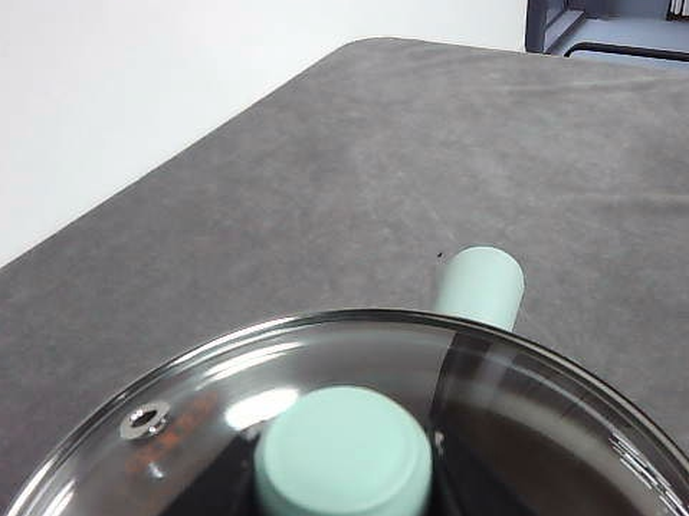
Camera-wise, the spot at pixel (71, 406) or the spot at pixel (519, 235), which is closer? Reply in plain English. -> Of the spot at pixel (71, 406) and the spot at pixel (519, 235), nearest the camera position is the spot at pixel (71, 406).
i need the depth for the spot at pixel (312, 368)
[millimeters] Reply in plain English. -> From where the picture was taken, the spot at pixel (312, 368) is about 192 millimetres away.
What's the camera depth reading for the spot at pixel (102, 151) in millimeters? Reply in plain English. -> In camera coordinates, the spot at pixel (102, 151) has a depth of 547 millimetres.
How much distance separates the camera from the spot at pixel (127, 174) in millimeters? Reply in plain English. -> The distance between the lens and the spot at pixel (127, 174) is 575 millimetres.
Given 1000 millimetres, is the spot at pixel (364, 203) nearer the camera than that? -> Yep.
Let me know whether the spot at pixel (153, 137) is farther from the camera than 1000 millimetres. -> Nope.
The spot at pixel (312, 368) to the spot at pixel (153, 137), how far in millimeters? Reply in plain English. -> The spot at pixel (153, 137) lies at a distance from the spot at pixel (312, 368) of about 450 millimetres.
